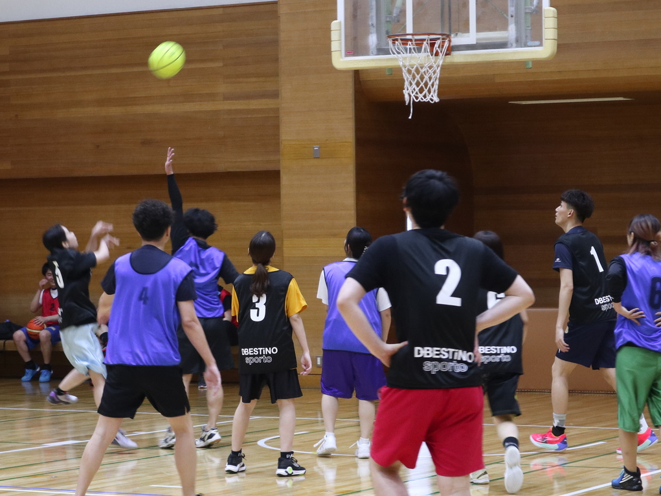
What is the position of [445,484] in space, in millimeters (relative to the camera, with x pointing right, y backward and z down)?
(460, -5164, 945)

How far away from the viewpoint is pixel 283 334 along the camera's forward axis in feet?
28.8

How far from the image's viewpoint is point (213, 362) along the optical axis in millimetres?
6797

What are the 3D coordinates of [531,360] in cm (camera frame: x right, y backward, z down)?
(231, -1500, 130)

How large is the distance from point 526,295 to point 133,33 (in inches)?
485

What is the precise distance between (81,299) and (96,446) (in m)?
3.28

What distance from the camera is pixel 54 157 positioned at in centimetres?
1723

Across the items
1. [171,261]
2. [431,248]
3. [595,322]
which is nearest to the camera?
[431,248]

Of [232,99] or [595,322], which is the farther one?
[232,99]

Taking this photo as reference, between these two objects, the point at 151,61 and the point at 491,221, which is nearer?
the point at 151,61

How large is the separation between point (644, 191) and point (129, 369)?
36.8ft

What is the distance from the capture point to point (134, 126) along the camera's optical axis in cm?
1682

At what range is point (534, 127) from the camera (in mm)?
17145

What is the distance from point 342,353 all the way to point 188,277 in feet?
8.40

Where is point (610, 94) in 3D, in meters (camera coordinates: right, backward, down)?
(3.15, -14.81, -1.73)

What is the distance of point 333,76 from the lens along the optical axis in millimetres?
15101

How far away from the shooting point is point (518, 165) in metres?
17.4

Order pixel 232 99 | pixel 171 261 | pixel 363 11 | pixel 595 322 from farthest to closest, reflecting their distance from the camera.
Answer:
pixel 232 99 → pixel 363 11 → pixel 595 322 → pixel 171 261

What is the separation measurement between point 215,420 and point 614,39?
6344mm

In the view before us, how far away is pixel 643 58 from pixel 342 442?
580cm

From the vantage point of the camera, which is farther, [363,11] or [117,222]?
[117,222]

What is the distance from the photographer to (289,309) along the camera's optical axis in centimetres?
886

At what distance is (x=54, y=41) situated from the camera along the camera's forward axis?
17159mm
